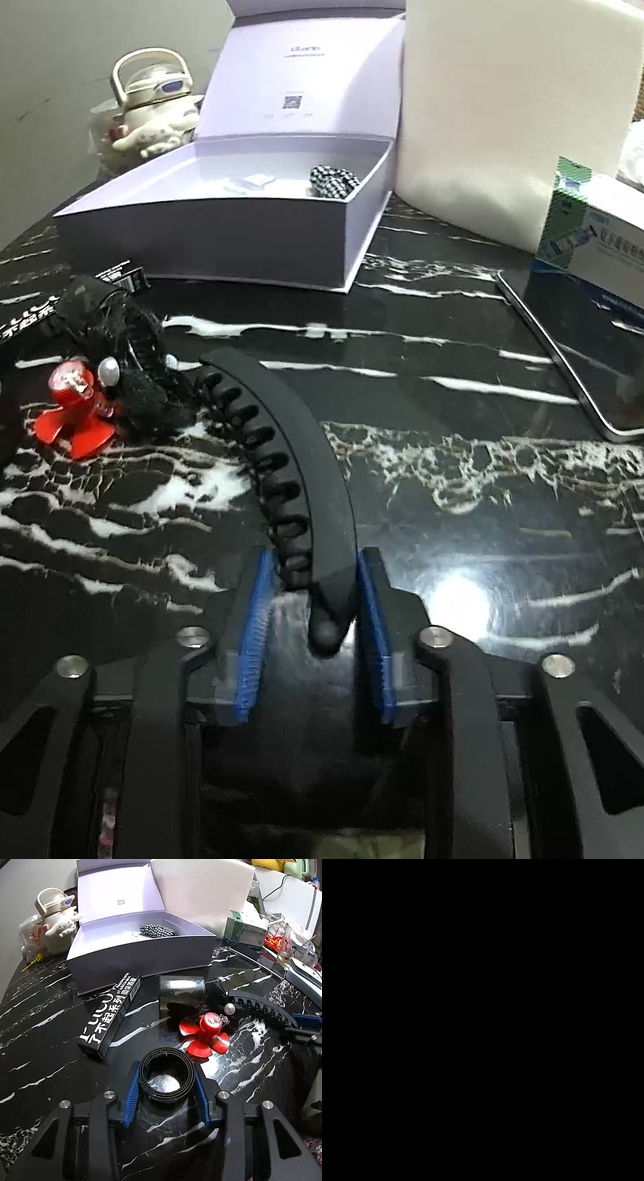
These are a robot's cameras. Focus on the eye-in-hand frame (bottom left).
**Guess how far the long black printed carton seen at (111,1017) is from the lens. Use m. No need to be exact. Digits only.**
0.14

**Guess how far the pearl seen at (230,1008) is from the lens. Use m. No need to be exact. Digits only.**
0.14

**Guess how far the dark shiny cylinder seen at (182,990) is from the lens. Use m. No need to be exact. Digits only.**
0.13

